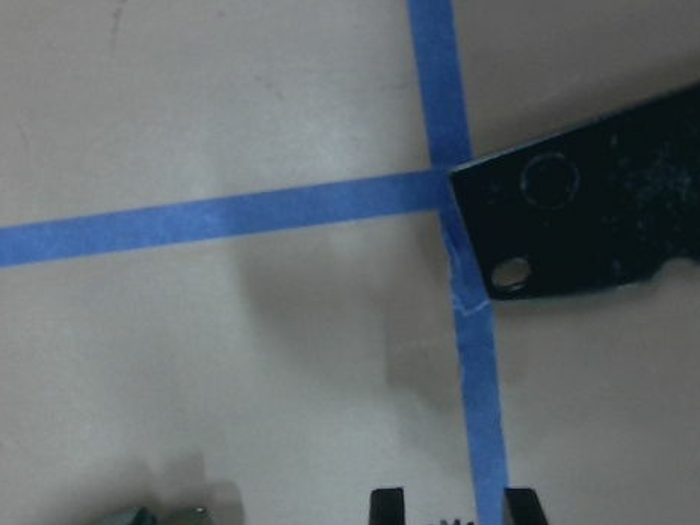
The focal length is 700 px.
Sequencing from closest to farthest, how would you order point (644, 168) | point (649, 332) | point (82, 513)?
point (644, 168)
point (649, 332)
point (82, 513)

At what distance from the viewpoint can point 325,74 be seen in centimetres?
16.4

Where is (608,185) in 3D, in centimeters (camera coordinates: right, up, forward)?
(5.9, 1.8, 15.6)

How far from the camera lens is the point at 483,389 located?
183 mm

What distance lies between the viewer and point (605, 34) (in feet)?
0.515

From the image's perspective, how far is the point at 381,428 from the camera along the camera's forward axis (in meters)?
0.188

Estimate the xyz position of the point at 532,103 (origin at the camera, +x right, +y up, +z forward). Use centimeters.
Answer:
(4.3, 3.7, 16.2)

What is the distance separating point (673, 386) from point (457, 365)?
0.058 m

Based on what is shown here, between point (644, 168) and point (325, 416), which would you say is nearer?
point (644, 168)

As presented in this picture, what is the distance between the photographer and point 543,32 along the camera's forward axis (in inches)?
6.22

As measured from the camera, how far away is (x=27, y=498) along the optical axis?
0.661 ft

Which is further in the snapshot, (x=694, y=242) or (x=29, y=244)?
(x=29, y=244)

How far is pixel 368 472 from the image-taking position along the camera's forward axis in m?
0.192

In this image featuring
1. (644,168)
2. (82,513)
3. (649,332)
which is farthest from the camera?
(82,513)

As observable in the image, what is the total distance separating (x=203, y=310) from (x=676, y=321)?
121 mm

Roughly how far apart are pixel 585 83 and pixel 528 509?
0.096 metres

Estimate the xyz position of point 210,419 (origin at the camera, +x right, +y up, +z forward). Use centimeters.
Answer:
(-3.7, -4.2, 19.1)

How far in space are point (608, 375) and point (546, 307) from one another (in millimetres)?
26

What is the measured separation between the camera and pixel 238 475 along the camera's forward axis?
19.5cm

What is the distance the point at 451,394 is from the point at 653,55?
97 mm

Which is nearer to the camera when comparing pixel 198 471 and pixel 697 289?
pixel 697 289

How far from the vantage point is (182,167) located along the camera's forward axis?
0.172 metres

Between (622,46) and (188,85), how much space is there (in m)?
0.100
